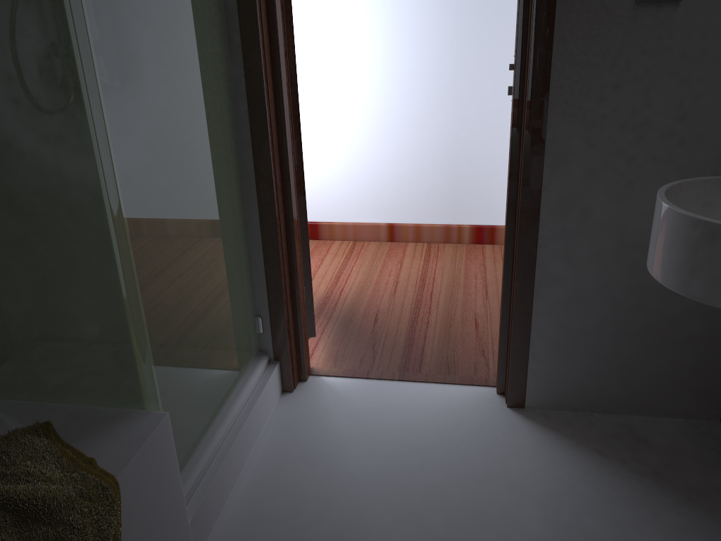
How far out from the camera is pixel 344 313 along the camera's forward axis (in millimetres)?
2802

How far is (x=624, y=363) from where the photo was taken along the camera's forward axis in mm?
1977

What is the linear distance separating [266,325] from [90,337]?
837 mm

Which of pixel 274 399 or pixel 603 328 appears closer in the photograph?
pixel 603 328

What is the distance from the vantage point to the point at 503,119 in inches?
129

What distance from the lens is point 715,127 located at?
1668 mm

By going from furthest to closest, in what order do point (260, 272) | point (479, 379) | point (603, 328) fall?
point (479, 379)
point (260, 272)
point (603, 328)

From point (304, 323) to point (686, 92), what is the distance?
139cm

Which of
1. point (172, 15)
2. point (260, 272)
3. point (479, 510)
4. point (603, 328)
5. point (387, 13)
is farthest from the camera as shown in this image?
point (387, 13)

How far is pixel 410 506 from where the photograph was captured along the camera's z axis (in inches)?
67.3

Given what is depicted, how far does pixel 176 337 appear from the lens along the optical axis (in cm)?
154

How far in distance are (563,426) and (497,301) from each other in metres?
0.92

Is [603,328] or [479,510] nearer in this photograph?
[479,510]

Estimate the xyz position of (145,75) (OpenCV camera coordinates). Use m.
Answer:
(-0.47, -0.42, 1.36)

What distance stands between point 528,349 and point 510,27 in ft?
6.01

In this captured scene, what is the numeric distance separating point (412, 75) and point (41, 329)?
2.42 metres

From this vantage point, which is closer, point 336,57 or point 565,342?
point 565,342

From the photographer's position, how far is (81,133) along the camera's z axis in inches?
46.2

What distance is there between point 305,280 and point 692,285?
132 cm

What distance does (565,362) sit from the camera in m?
2.01

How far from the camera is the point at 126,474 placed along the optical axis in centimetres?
122

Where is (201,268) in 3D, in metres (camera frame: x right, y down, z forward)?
(-0.43, 0.00, 1.67)

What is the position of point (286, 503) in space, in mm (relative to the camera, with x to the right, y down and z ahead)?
(-207, 647, 1737)
